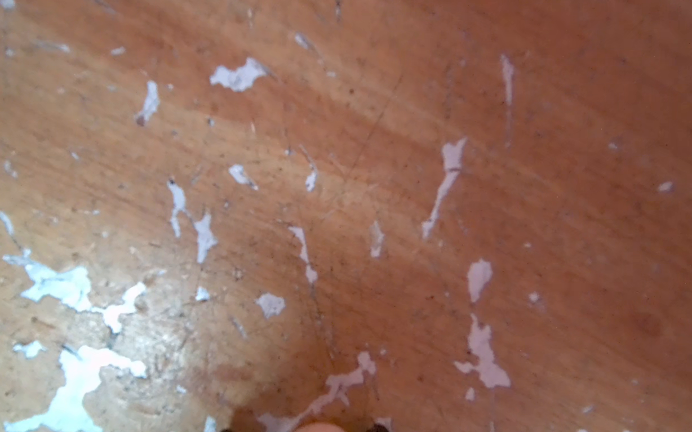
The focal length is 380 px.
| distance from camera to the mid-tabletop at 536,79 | 9.4 cm |
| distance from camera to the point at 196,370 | 9.0 cm |
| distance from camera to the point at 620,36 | 9.6 cm |
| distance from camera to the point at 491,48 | 9.1 cm |
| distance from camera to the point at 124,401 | 8.8 cm |
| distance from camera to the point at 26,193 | 7.9 cm |
